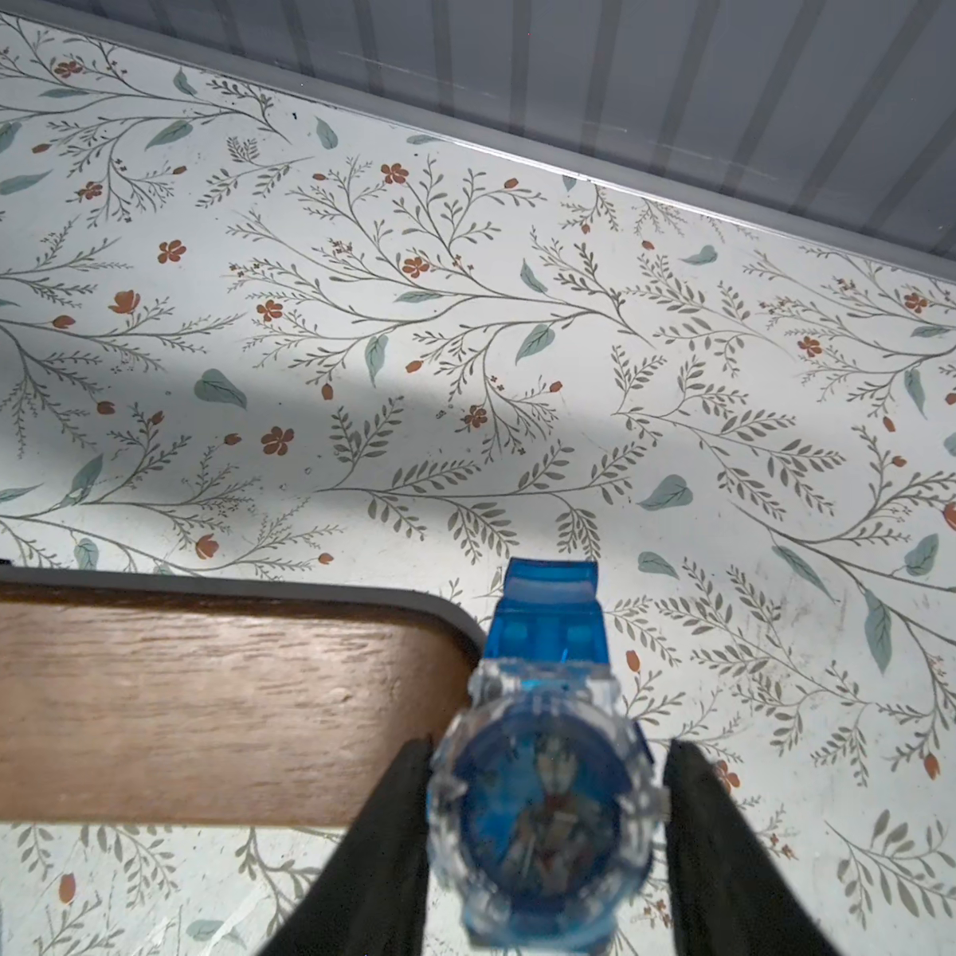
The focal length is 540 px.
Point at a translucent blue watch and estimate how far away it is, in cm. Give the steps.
Position in the image: (543, 814)
Endpoints: (438, 745), (653, 764)
Apparent size = √((653 − 438)² + (764 − 745)²) = 216 px
Real size ≈ 3.6 cm
Depth = focal length × real size ÷ apparent size = 540 × 3.6 ÷ 216 = 9.0 cm
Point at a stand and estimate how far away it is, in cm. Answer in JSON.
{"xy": [146, 695], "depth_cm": 11.0}
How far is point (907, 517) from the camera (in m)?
0.316
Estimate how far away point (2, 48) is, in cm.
36.9
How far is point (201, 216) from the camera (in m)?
0.337
